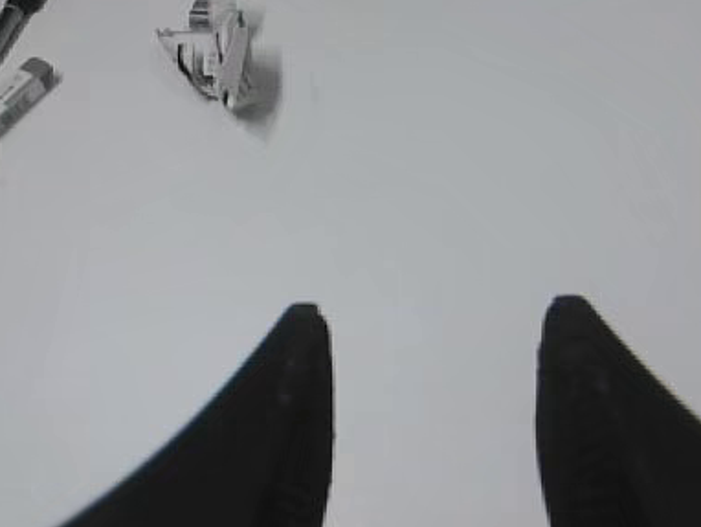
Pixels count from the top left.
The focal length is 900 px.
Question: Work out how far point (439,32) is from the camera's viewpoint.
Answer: approx. 42.9 cm

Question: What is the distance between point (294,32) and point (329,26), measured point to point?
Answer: approx. 1.7 cm

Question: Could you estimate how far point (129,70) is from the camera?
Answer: approx. 44.3 cm

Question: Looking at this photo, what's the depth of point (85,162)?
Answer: approx. 41.7 cm

